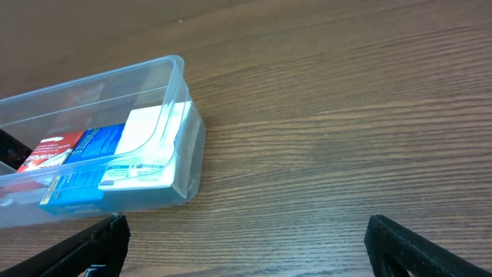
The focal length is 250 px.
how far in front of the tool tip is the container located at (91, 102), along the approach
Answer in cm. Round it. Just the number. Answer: 23
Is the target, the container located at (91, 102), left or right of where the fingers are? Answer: left
